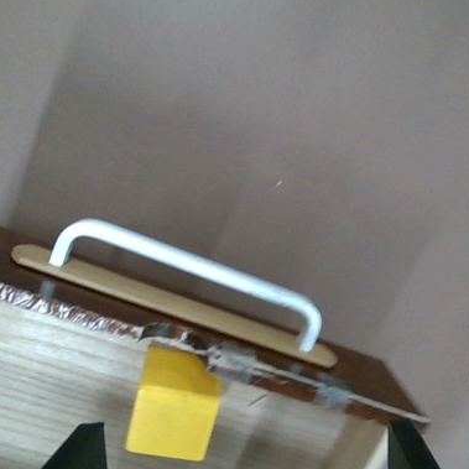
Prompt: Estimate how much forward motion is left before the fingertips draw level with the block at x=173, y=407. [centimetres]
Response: 12.0 centimetres

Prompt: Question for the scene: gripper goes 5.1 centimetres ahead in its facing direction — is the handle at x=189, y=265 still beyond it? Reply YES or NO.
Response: YES

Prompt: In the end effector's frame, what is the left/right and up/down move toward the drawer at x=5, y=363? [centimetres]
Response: Left 17.0 centimetres, down 3.1 centimetres

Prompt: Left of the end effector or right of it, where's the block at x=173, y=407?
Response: Left

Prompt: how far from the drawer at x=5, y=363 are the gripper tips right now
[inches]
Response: 9.1 inches

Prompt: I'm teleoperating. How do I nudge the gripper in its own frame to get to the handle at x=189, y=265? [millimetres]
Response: Left 40 millimetres, up 39 millimetres, forward 123 millimetres

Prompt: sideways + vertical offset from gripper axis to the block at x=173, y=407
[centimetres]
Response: Left 5.1 centimetres, down 4.7 centimetres

